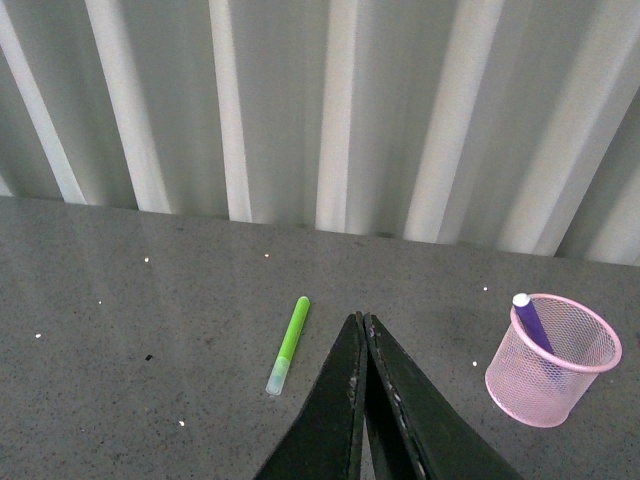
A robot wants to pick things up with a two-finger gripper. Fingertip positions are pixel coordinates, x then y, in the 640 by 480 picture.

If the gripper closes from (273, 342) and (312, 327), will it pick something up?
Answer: Yes

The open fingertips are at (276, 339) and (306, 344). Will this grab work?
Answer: Yes

